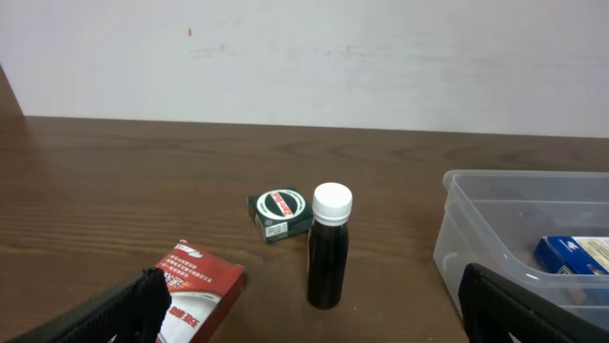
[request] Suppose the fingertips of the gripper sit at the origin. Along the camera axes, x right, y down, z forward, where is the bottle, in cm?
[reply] (2.1, -1.4, 13.4)
